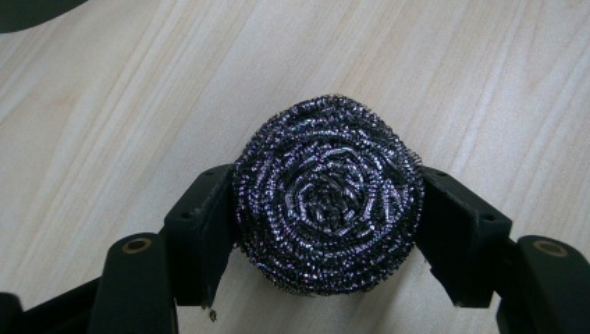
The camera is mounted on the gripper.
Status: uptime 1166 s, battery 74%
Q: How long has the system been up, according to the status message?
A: The status message gives an uptime of 1166 s.
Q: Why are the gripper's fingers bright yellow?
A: They're actually black, not yellow.
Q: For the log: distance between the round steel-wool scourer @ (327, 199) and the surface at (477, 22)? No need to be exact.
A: 0.11 m
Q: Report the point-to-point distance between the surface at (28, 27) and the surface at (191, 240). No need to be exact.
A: 0.14 m
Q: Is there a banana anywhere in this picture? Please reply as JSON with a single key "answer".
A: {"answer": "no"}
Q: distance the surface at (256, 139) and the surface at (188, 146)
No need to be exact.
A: 0.06 m
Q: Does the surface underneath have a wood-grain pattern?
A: Yes, a pale wood grain.
